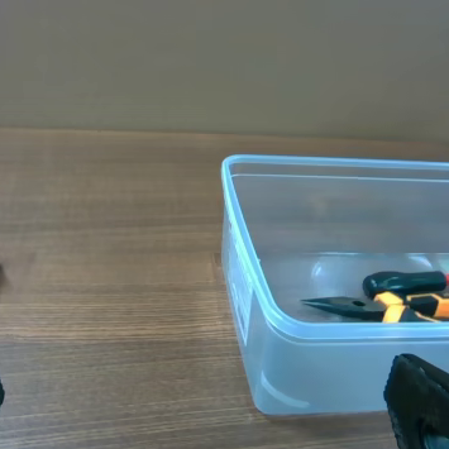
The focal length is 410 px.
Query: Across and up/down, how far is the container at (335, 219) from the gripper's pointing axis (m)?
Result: Right 0.125 m and down 0.084 m
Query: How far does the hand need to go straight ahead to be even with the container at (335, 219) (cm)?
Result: 26.7 cm
